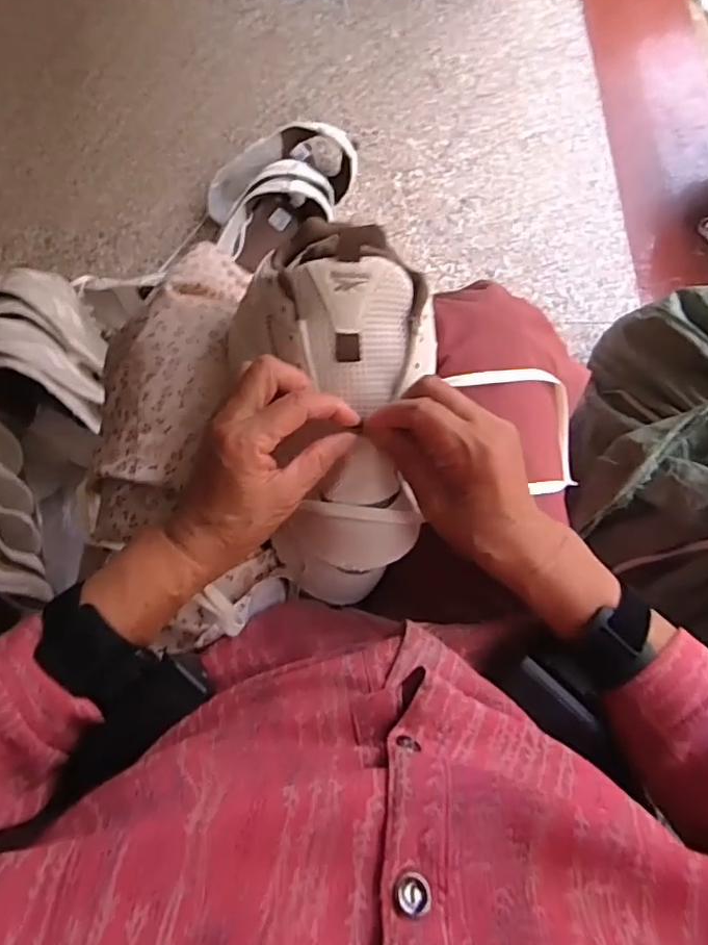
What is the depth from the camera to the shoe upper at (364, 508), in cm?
40.0
